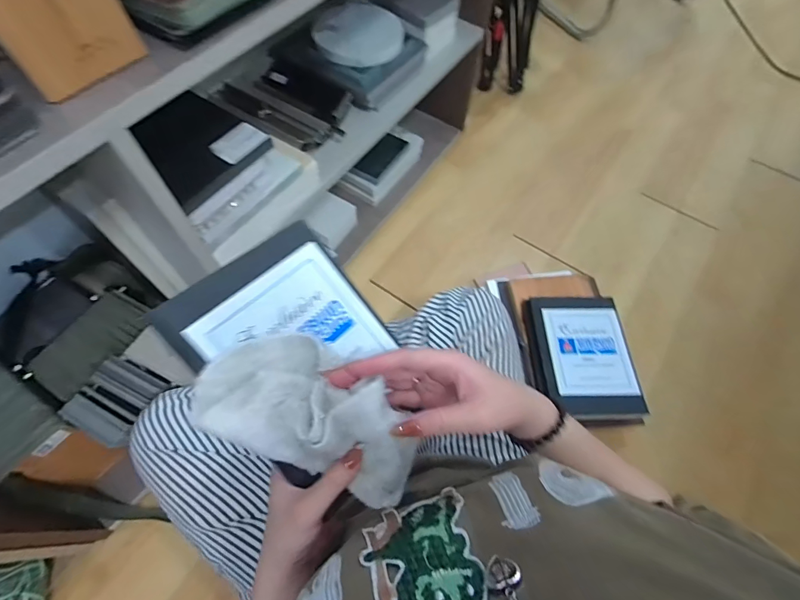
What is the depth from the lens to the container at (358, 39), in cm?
69.5
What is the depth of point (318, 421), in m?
0.276
